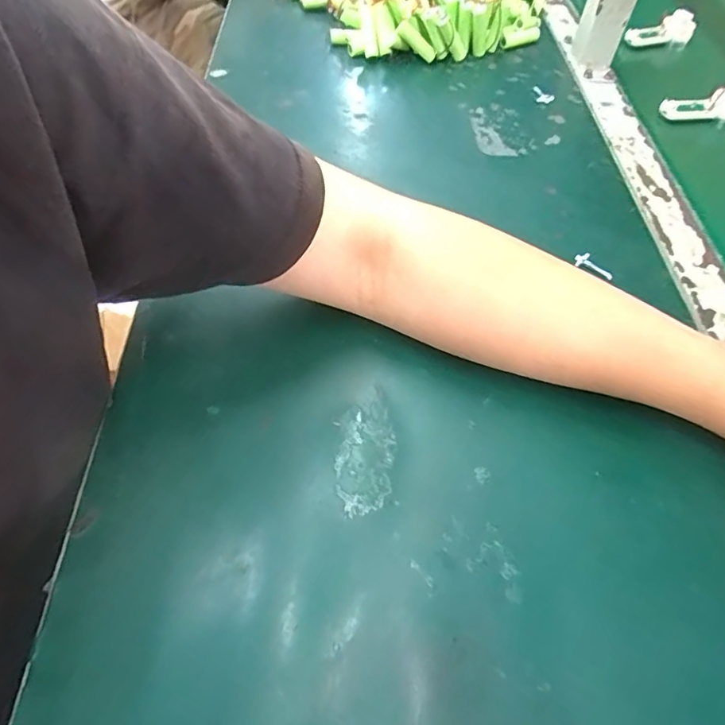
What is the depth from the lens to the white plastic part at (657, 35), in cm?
67.2
